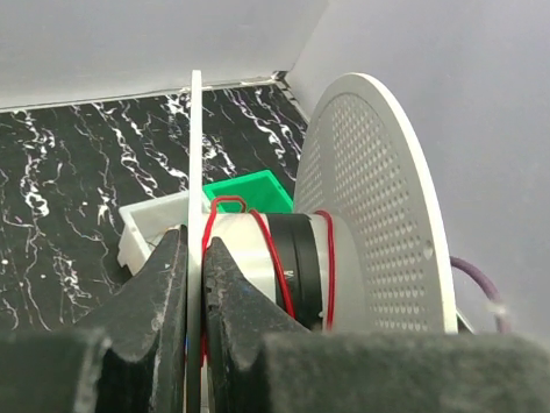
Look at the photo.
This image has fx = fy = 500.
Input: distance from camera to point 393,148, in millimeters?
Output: The range from the camera to point 393,148 is 161mm.
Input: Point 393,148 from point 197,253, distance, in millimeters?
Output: The direct distance between point 393,148 and point 197,253 works out to 72mm.
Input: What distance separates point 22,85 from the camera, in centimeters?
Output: Seen from the camera, point 22,85 lies at a depth of 71.6cm.
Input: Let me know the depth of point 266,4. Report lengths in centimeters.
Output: The distance from the camera to point 266,4 is 87.7cm.
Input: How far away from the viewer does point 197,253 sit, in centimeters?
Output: The camera sees point 197,253 at a depth of 12.5cm.
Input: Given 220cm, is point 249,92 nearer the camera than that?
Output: yes
